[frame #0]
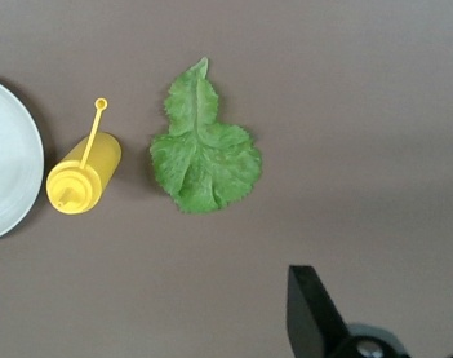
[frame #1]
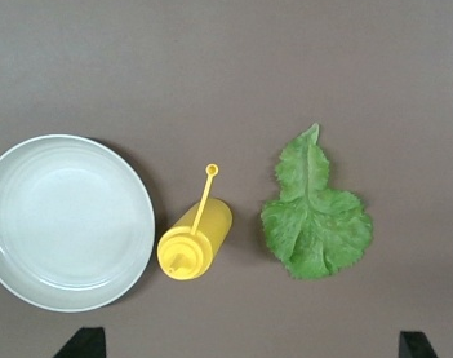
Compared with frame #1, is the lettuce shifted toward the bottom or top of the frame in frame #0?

top

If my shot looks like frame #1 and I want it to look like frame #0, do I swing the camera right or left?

right

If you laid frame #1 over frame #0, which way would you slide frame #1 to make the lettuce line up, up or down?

up

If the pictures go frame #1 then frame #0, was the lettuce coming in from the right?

yes

